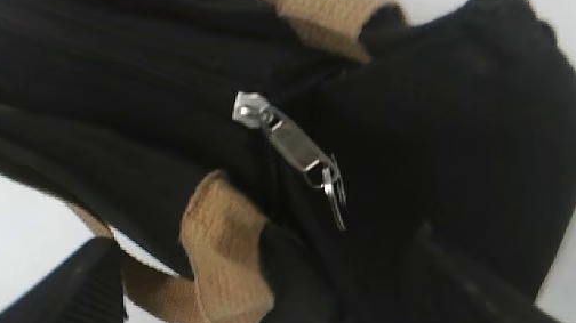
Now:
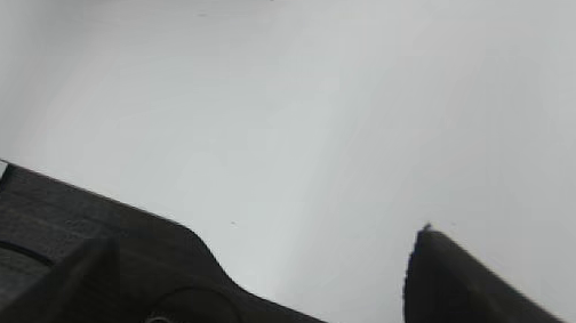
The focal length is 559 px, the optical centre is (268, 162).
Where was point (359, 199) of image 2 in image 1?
out of view
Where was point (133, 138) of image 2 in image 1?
out of view
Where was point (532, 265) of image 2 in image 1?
out of view
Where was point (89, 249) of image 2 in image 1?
on the gripper
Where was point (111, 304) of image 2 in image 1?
on the gripper
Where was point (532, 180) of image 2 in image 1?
out of view
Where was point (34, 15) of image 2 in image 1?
out of view
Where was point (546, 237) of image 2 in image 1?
out of view
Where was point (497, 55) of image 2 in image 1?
out of view
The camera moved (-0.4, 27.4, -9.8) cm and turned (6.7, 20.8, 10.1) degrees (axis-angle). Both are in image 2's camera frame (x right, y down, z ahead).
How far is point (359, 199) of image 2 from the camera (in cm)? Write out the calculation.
Match in image 1: out of view, so can't triangulate
Depth: about 33.0 cm
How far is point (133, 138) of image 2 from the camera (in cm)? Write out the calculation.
Match in image 1: out of view, so can't triangulate
Depth: about 36.6 cm
